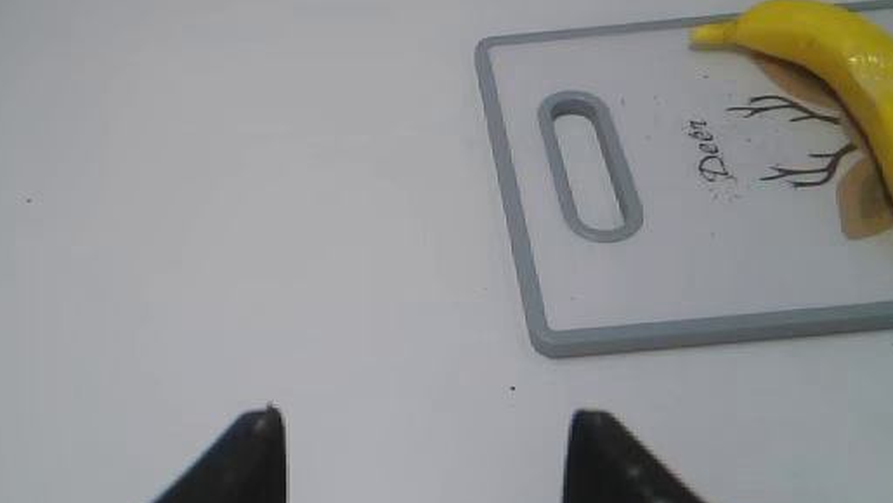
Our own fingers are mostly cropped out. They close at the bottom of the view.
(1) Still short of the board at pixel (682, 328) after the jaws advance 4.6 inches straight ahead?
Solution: yes
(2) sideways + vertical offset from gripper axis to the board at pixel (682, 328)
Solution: right 4.8 inches; down 3.9 inches
